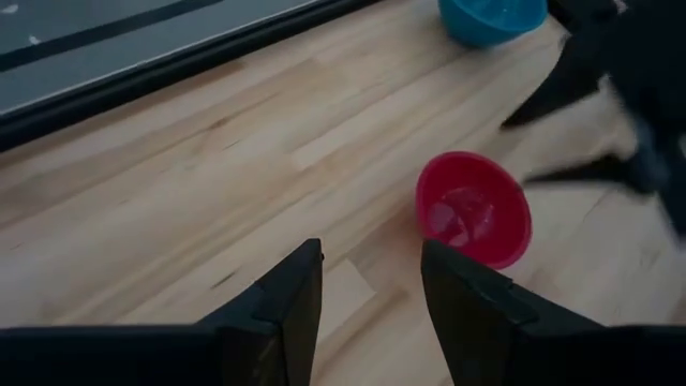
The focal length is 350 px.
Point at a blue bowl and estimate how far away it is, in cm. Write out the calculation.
Location: (485, 23)
Edge pixels: (444, 24), (540, 24)
Size in pixels = 540 - 444 = 96 px
Physical size ≈ 12.2 cm
Distance = focal length × physical size / size in pixels = 350 × 12.2 / 96 = 44.5 cm
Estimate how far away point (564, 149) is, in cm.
46.1
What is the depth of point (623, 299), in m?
0.387
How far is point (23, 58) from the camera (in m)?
0.331
